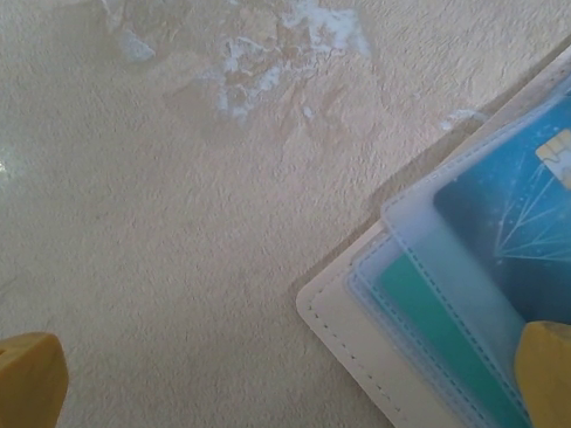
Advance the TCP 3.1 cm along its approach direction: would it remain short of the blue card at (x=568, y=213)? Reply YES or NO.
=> NO
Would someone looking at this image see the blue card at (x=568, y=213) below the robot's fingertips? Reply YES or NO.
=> NO
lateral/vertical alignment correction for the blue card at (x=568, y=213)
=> 5.9 cm right / 2.4 cm up
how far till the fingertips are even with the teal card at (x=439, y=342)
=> 0.6 cm
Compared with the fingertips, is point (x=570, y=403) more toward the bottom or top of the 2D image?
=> Bottom
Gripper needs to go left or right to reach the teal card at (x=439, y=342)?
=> Right
